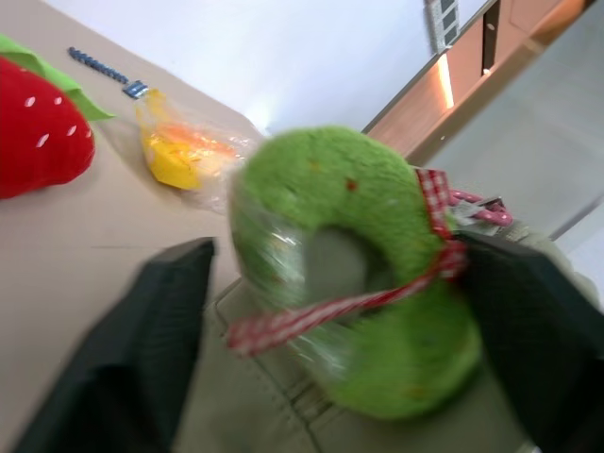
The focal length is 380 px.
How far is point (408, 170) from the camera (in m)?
0.105
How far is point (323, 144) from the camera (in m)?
0.103
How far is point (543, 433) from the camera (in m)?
0.069
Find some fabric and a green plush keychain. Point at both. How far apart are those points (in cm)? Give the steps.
Fabric: at (47, 141), depth ≈ 17.1 cm
Green plush keychain: at (393, 360), depth ≈ 9.2 cm
Offset in the image plane ≈ 15.7 cm
Depth offset = 17.1 − 9.2 = 7.9 cm
Distance = √(offset in the image plane² + depth offset²) = √(15.7² + 7.9²) = 17.6 cm
